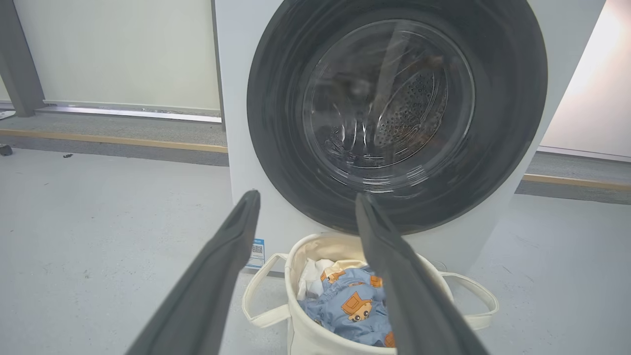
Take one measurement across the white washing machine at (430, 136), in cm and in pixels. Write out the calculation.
Physical size ≈ 60.2 cm
Edge pixels: (227, 136), (542, 136)
Size in the image = 542 - 227 = 315 px
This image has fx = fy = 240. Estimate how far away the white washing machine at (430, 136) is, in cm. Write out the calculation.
Depth = focal length · physical size / size in the image = 240 · 60.2 / 315 = 45.9 cm
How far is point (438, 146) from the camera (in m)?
0.487
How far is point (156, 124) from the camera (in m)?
1.420
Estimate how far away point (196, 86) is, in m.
1.414
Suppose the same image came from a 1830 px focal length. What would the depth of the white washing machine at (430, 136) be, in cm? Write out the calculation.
Depth = focal length · physical size / size in the image = 1830 · 60.2 / 315 = 349.7 cm
